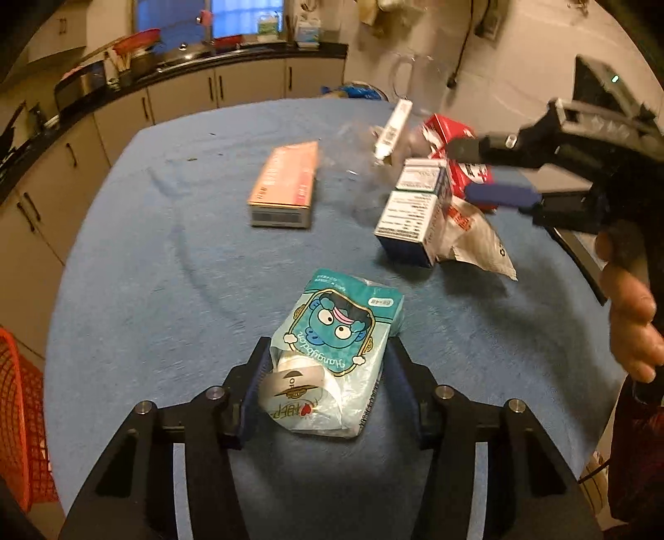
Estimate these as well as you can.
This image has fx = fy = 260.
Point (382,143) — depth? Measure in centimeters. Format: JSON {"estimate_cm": 19.6}
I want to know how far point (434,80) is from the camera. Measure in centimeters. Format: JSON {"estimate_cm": 37.2}
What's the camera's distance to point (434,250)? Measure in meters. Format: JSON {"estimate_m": 0.160}
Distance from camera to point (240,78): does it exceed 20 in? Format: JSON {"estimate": true}
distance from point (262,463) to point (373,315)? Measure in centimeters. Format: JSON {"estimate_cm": 9.5}
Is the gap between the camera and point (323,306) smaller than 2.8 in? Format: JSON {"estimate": false}
